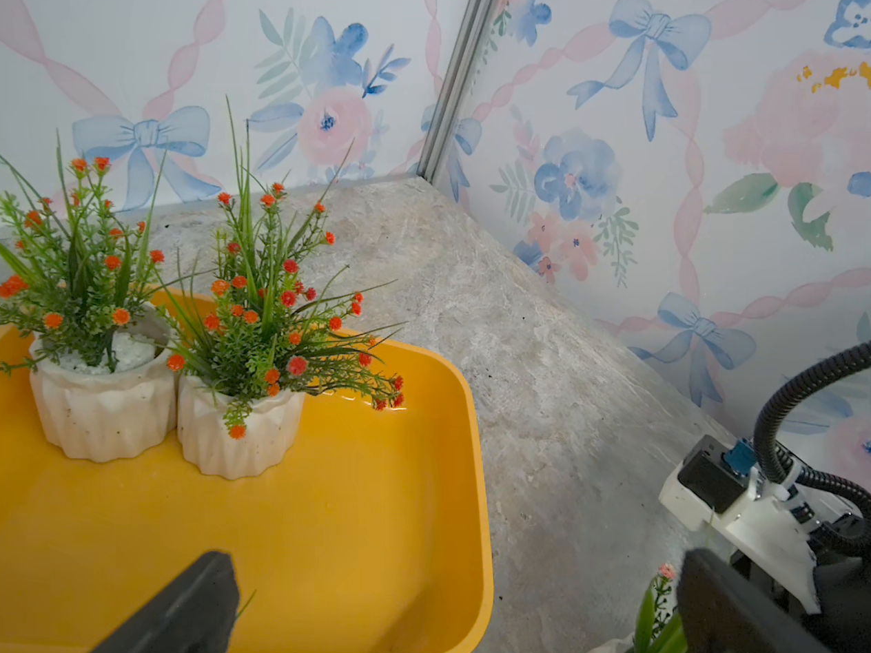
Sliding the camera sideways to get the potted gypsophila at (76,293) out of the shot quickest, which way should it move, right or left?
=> Right.
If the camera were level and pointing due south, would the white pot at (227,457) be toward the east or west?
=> East.
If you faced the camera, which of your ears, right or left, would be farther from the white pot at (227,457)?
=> Left.
